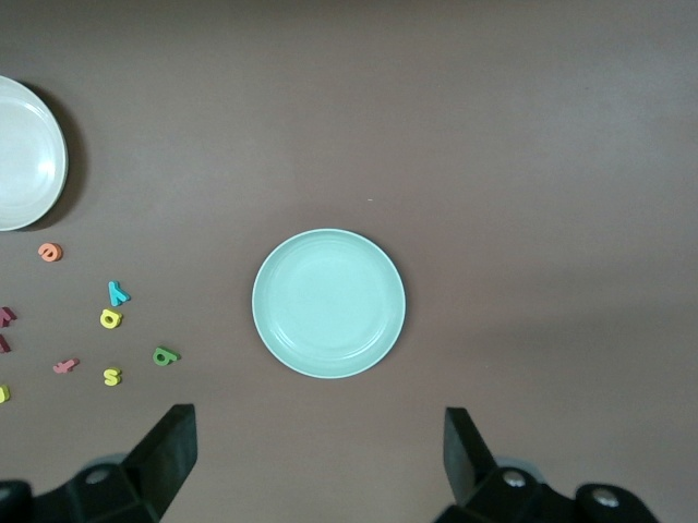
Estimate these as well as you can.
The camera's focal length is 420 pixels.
What's the depth to point (187, 301)? I need it in cm.
Answer:
58.3 centimeters
If I'm looking through this camera, how far away is point (435, 289)? I need it in cm.
Answer:
56.0 centimeters
Would you say the green plate at pixel (327, 302) lies more than 100 centimeters from where the camera is? Return a boolean.
Answer:
false
Distance of the green plate at pixel (327, 302) relative to point (554, 304)? I need it in cm.
Answer:
30.0 centimeters
